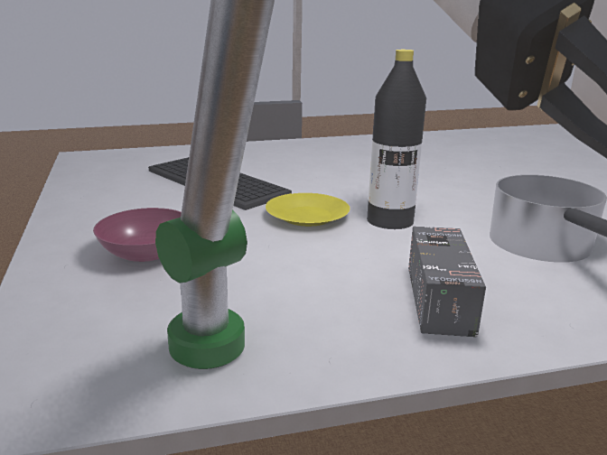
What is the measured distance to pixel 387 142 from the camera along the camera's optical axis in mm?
991

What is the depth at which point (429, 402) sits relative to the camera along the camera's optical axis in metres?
0.638

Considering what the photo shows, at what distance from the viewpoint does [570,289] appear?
0.854 m

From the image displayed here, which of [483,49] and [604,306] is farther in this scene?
[604,306]

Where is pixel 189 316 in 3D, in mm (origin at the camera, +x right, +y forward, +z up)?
(-132, 647, -103)

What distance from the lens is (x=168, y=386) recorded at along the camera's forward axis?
0.621 meters

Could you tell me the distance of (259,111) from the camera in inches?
90.45

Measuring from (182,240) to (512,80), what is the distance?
366 millimetres

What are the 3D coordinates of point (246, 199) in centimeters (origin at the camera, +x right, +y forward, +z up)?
(-11.5, 113.0, 5.5)

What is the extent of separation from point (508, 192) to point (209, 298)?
0.652 meters

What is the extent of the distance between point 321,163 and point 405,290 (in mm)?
653

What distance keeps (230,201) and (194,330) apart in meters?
0.168

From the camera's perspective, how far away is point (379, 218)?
3.441ft

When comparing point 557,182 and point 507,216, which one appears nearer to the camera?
point 507,216

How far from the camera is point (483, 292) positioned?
70.4 cm

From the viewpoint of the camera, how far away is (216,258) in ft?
2.011
